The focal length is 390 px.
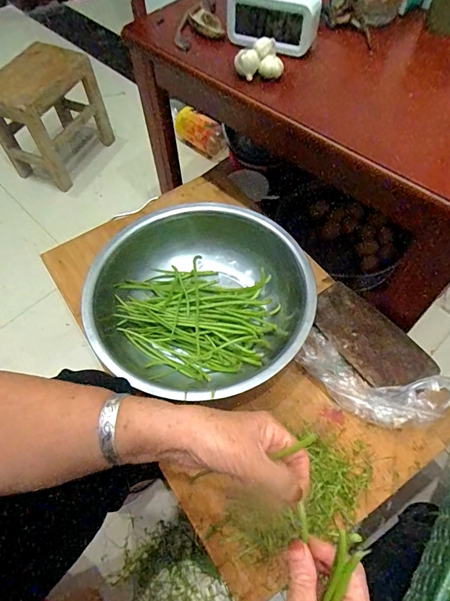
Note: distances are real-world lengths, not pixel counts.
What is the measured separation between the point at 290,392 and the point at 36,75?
100.8cm

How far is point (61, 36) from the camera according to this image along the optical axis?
1.493m

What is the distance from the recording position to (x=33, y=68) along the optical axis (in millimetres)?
999

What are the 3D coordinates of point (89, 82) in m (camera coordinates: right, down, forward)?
(-0.376, -0.596, 1.101)

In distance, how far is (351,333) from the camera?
612 millimetres

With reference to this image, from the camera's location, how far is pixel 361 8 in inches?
24.59

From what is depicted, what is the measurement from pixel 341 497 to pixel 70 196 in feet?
3.713

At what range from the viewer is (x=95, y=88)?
1.138 meters

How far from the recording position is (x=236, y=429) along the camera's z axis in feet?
0.950

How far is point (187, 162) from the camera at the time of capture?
1.231 metres

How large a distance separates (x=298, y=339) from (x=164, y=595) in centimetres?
52.4

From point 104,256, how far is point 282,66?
37.8 centimetres

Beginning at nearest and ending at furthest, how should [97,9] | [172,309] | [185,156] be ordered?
[172,309] → [185,156] → [97,9]

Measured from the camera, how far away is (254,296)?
645 millimetres

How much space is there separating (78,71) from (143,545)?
1136 mm

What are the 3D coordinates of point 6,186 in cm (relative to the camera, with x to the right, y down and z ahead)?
(-69.3, -35.4, 123.2)

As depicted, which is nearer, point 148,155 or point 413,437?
point 413,437

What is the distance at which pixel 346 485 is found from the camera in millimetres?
495

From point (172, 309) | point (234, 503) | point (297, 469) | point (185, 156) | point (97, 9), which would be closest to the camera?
point (297, 469)

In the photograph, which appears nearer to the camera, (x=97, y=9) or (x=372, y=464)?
(x=372, y=464)

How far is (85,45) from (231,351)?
150.9 cm

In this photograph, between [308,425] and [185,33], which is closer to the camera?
[308,425]

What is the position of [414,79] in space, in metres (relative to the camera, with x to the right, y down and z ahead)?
(0.310, -0.358, 0.665)
